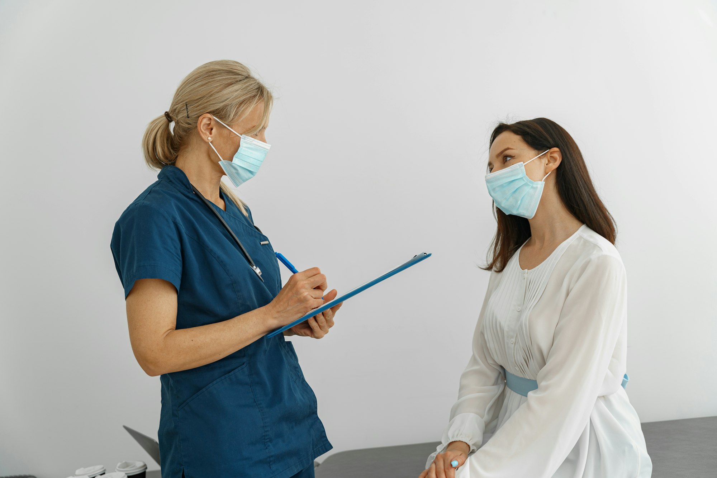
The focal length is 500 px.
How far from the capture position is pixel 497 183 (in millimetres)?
1577

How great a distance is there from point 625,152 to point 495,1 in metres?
1.08

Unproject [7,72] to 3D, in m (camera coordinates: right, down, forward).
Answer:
(-1.84, -0.87, 2.60)

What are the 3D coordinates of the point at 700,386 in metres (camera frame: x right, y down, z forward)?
(1.93, 0.83, 2.81)

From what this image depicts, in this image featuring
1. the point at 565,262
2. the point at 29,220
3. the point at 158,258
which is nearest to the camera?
the point at 158,258

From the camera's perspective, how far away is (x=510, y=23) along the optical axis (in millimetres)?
2693

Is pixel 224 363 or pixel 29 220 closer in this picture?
pixel 224 363

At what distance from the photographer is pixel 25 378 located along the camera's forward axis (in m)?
2.66

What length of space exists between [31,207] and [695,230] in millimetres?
3595

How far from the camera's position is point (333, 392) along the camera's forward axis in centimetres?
276

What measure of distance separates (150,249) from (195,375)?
1.15ft

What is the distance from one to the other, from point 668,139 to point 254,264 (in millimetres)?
2454

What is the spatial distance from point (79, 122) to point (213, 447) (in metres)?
2.10

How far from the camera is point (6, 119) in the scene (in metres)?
2.60

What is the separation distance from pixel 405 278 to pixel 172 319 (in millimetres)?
1730

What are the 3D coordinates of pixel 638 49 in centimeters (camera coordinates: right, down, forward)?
(153, -103, 271)

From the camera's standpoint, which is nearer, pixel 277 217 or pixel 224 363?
pixel 224 363

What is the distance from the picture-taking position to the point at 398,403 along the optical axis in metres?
2.78

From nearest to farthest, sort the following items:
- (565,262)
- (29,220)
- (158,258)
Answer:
(158,258) < (565,262) < (29,220)

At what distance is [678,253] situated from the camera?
2760 millimetres

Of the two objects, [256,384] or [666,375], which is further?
[666,375]

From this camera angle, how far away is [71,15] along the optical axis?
8.57 ft

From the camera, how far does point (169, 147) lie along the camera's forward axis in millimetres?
1399
